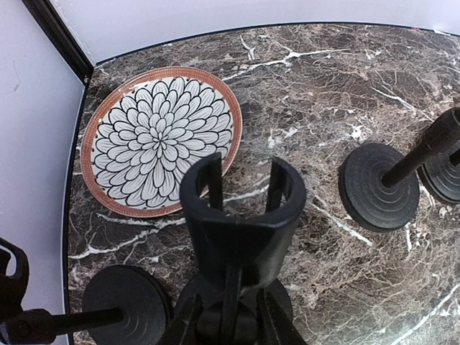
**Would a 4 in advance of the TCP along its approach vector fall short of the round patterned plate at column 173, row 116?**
Yes

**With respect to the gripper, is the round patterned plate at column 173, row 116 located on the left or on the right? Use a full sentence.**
To reach the round patterned plate at column 173, row 116, the hand has to go left.

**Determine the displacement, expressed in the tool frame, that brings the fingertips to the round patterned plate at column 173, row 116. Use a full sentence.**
The TCP reaches the round patterned plate at column 173, row 116 after a tool-frame translation of 2.8 in to the left, 1.1 in up and 9.9 in forward.

